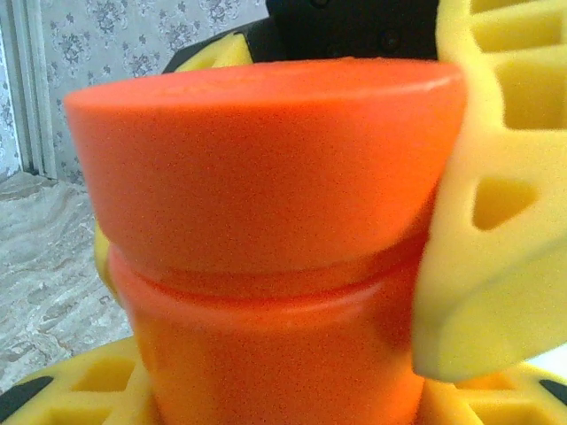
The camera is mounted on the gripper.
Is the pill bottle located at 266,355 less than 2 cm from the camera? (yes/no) no
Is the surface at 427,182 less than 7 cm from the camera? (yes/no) yes
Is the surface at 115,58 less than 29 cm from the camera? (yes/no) no
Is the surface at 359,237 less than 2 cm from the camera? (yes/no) no
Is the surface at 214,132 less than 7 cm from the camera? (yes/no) yes
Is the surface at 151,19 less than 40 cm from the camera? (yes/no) no
